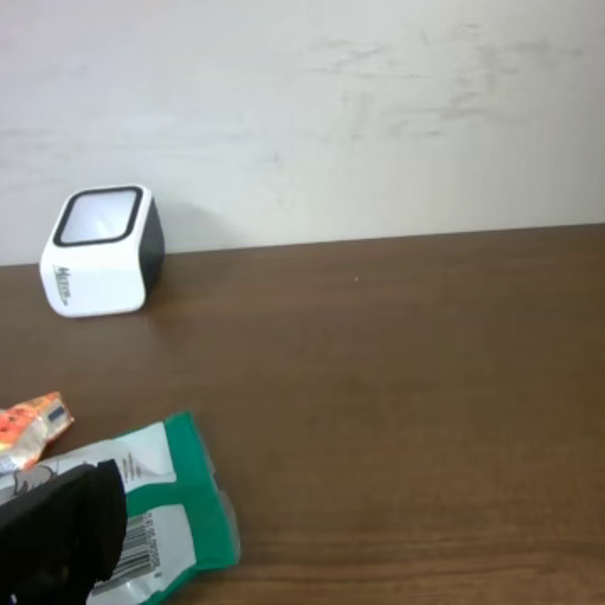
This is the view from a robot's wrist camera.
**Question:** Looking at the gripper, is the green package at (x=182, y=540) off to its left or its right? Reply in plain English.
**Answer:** Compared with the jaws, the green package at (x=182, y=540) is off to the left.

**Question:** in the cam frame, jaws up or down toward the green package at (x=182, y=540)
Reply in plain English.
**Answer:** Judging by the wrist camera, the tool tip reaches alignment with the green package at (x=182, y=540) by moving down.

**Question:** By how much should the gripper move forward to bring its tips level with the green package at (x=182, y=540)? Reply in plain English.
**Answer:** The green package at (x=182, y=540) lies ahead of the gripper tips, along the gripper axis, by 12.5 centimetres.

